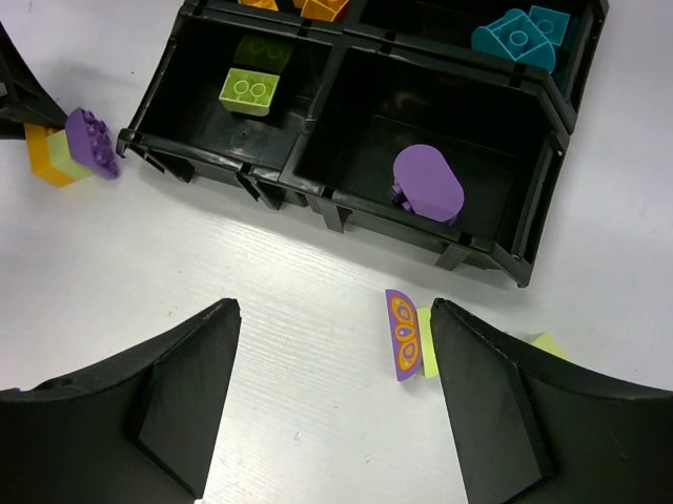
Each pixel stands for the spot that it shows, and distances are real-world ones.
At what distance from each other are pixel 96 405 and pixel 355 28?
290 mm

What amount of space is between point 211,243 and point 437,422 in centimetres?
22.9

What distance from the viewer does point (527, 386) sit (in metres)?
0.074

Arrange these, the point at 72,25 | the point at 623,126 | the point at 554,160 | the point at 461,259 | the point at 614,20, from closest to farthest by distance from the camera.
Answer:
the point at 461,259 < the point at 554,160 < the point at 623,126 < the point at 614,20 < the point at 72,25

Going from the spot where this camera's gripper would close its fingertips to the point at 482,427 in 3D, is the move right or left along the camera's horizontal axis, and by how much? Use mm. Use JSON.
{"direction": "right", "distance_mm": 35}

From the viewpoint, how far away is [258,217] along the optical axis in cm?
35.5

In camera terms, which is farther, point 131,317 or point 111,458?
point 131,317

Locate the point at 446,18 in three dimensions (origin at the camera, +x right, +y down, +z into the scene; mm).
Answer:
(103, -211, 373)

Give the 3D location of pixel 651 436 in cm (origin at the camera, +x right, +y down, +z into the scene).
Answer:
(3.7, 2.1, 4.7)

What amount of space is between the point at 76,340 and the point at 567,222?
41.4 cm

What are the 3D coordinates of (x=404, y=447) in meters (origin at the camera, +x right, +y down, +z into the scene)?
(0.051, 0.142, 0.295)

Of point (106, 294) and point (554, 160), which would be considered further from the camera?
point (106, 294)

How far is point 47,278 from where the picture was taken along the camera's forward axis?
1.210ft

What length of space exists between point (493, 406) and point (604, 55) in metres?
0.382

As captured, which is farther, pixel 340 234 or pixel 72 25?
pixel 72 25

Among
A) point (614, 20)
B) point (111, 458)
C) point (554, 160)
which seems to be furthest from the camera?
point (614, 20)

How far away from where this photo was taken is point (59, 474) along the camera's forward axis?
0.195ft

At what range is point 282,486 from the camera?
300 millimetres

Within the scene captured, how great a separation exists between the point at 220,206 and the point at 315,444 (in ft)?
0.687

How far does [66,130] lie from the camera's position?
367 millimetres

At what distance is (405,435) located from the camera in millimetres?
297

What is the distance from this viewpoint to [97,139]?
369mm

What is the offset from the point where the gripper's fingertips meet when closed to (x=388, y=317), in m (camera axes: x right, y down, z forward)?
(0.043, 0.031, 0.170)

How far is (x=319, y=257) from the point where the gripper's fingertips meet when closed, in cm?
19.0

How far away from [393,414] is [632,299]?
0.193m

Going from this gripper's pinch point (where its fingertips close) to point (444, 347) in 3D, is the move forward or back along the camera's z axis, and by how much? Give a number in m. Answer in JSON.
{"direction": "back", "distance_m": 0.019}

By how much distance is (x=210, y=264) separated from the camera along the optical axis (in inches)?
13.79
